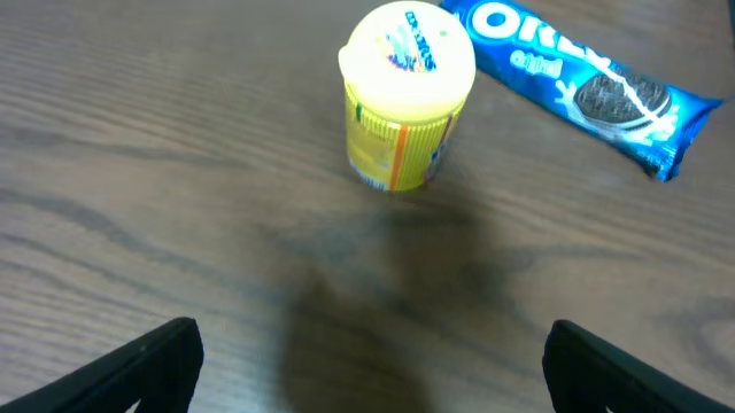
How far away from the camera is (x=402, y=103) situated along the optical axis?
0.478 feet

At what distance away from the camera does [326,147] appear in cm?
23.5

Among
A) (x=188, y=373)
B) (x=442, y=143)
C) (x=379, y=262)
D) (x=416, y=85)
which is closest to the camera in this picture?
(x=188, y=373)

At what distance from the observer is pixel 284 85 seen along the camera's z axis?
0.830 ft

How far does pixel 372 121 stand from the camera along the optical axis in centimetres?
16.1

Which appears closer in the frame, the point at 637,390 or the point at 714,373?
the point at 637,390

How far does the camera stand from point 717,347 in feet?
0.650

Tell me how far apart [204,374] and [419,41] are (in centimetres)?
18.4

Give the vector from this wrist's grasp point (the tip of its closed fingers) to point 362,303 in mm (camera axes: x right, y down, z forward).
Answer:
(-3, 18, 105)

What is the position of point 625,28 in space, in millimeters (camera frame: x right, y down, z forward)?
(199, -140, 289)

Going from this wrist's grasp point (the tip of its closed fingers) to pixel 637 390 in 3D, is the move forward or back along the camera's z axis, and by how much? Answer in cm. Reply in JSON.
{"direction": "back", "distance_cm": 3.3}

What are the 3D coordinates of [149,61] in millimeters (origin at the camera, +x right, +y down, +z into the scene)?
(-153, -101, 256)

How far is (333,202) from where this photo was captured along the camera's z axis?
22.2 cm

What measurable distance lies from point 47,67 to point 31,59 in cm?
1.4

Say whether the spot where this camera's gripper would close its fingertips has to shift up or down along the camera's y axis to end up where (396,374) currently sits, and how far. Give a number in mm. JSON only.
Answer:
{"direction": "down", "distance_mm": 51}

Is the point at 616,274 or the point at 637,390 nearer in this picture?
the point at 637,390

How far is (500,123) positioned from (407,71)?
5.03 inches

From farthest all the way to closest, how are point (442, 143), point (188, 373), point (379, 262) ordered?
1. point (379, 262)
2. point (442, 143)
3. point (188, 373)

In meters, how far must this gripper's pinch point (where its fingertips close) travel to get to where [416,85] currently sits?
0.096

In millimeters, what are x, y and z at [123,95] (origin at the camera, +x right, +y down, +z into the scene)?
(-163, -74, 244)

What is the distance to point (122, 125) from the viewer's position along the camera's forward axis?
23.6cm

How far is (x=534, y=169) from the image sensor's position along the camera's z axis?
23.6 centimetres

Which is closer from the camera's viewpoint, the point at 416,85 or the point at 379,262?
the point at 416,85

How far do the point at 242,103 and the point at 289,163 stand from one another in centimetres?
5.6

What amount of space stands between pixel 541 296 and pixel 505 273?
0.022 m

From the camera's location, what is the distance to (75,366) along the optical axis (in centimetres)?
18.3
